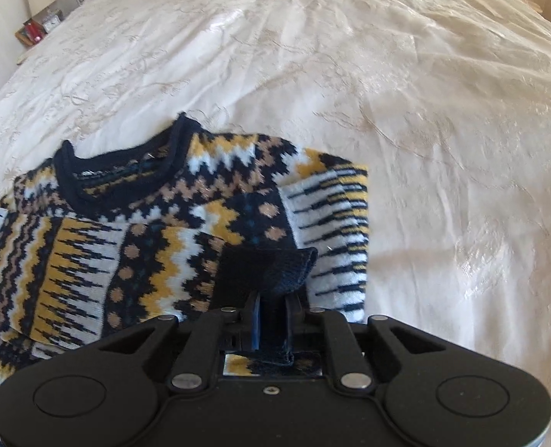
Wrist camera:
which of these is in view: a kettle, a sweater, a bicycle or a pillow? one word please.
sweater

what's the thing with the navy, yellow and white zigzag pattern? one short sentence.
it's a folded knit sweater.

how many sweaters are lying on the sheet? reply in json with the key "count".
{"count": 1}

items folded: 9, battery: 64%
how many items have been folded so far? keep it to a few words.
9 items

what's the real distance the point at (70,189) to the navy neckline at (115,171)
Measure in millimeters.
60 millimetres or so.

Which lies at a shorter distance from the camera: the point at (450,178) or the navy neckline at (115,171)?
The point at (450,178).

